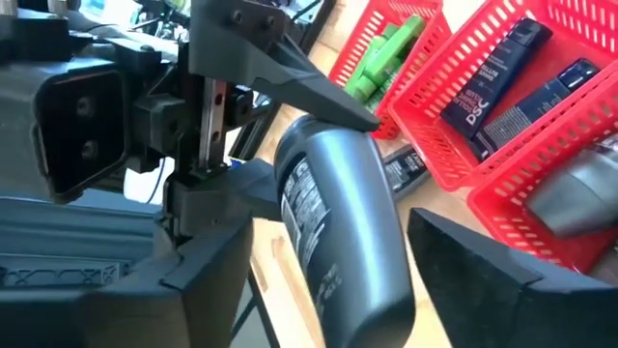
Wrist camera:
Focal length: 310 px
**What's the distance to pixel (600, 75) from the camera position? Use cm.**
Approx. 18.2 cm

**what's the gap in depth from pixel (206, 309) to pixel (609, 188)
Use cm.**
Approx. 11.2 cm

**Which one is deeper in the image, pixel (268, 271) or pixel (428, 80)?**
Pixel (268, 271)

**Between pixel (320, 46) and pixel (428, 80), how far is it? Use cm.**
Approx. 29.5 cm

**What distance separates pixel (320, 46) from the camera? Use cm.**
Approx. 54.2 cm

**Compute the depth of pixel (582, 51) in camera coordinates. Use cm.**
Approx. 23.8 cm

